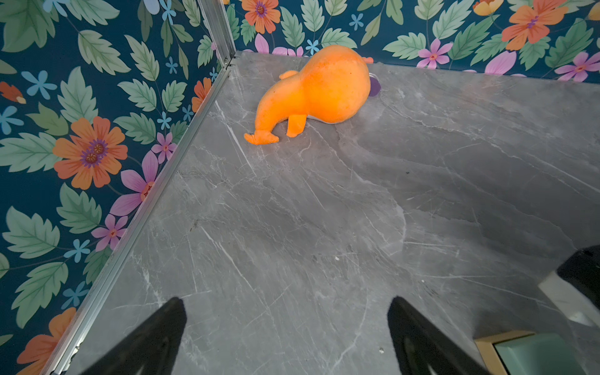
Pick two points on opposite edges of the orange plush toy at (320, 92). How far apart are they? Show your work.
Physical span ≈ 22.6 cm
Opposite edges: (246, 139), (366, 64)
Span in pixels = √((366 - 246)² + (139 - 64)²) = 142 px
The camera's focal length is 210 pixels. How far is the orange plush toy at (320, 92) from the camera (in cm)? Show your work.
Depth = focal length · physical span / span in pixels = 210 · 22.6 / 142 = 33.4 cm
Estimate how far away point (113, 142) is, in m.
0.34
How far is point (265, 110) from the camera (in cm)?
36.3
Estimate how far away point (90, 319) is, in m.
0.28
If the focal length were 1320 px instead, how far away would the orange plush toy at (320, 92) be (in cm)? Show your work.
Depth = focal length · physical span / span in pixels = 1320 · 22.6 / 142 = 210.1 cm
